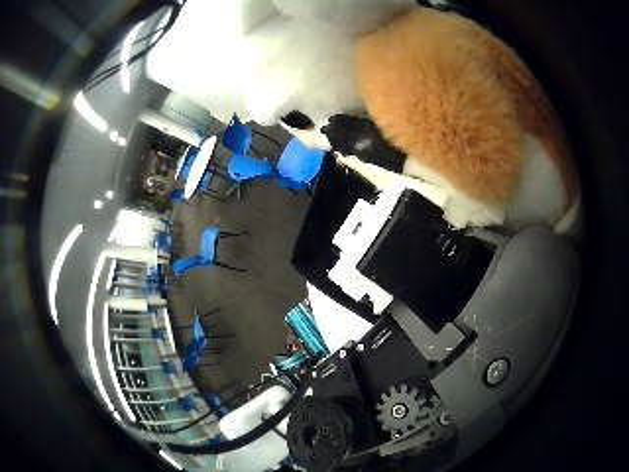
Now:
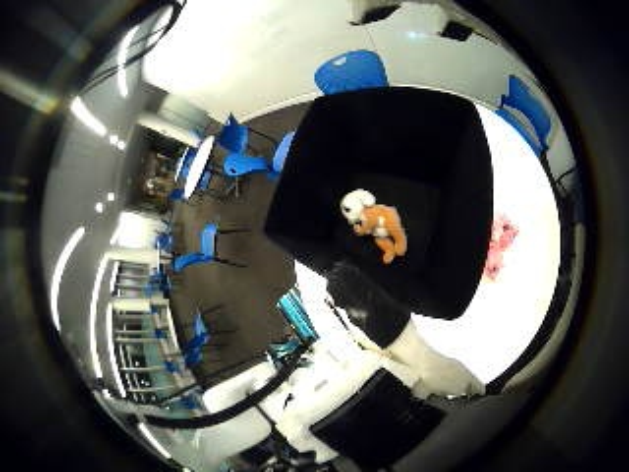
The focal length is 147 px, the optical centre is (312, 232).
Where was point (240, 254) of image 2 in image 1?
[241, 259]
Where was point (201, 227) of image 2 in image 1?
[201, 228]
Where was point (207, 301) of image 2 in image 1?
[206, 304]
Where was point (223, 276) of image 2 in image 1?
[222, 280]
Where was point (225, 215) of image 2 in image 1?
[225, 217]
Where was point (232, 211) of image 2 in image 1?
[234, 214]
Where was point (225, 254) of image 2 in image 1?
[225, 258]
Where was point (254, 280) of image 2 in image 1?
[255, 285]
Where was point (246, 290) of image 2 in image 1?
[247, 295]
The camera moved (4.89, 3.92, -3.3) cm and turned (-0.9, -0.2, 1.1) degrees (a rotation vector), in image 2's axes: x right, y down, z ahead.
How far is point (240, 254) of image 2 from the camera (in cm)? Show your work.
Same point in image 1: (241, 259)
Lens distortion: small
With the camera's turn undone = (241, 259) rotated by (0.9, 0.2, -1.1) degrees = (242, 258)
Disparity in y = 258 − 254 = 4 px, too small to triangulate
Depth ≈ 206.6 cm
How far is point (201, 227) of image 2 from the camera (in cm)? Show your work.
Same point in image 1: (201, 228)
Lens distortion: too large to triangulate
Depth ≈ 302.7 cm
